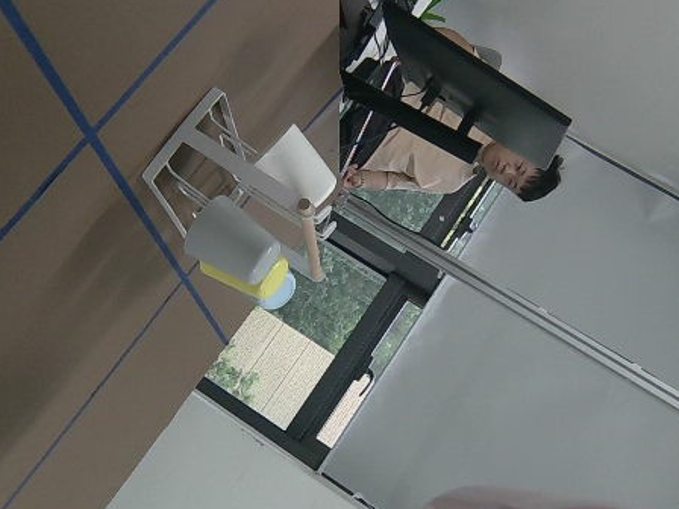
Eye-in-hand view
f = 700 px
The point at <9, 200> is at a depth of 59.4 cm.
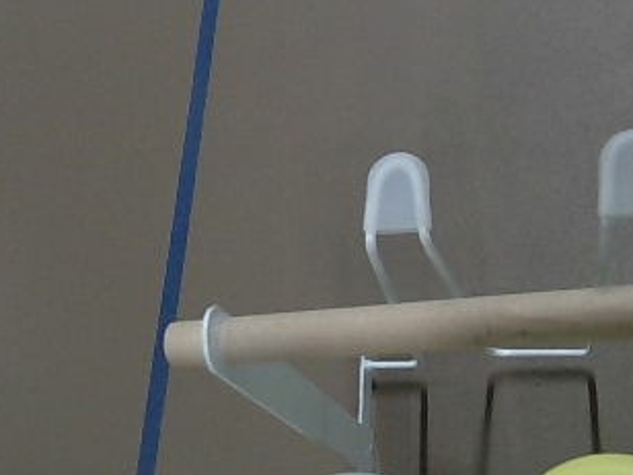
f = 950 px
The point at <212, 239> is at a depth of 48.9 cm.
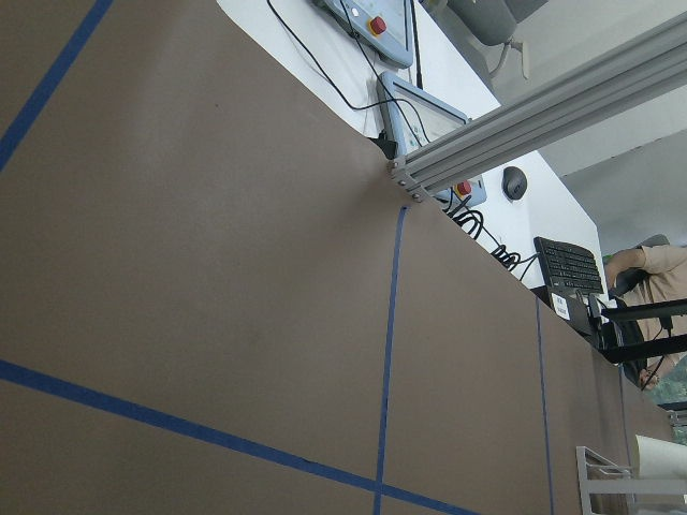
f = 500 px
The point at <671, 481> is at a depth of 73.4 cm.
